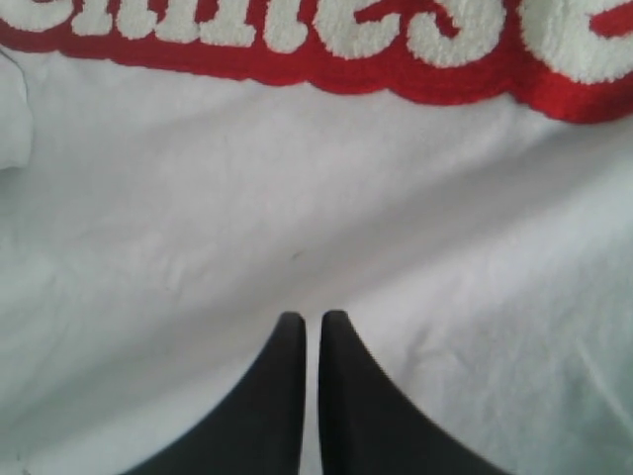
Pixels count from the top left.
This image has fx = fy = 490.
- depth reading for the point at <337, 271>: 17.5 cm.
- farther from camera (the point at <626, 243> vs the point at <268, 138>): The point at <268, 138>.
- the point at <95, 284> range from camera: 22.1 cm.
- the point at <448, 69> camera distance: 15.8 cm.
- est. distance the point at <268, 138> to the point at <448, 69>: 7.2 cm.
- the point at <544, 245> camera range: 14.3 cm.
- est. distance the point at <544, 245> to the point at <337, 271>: 6.8 cm.
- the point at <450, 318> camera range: 15.6 cm.
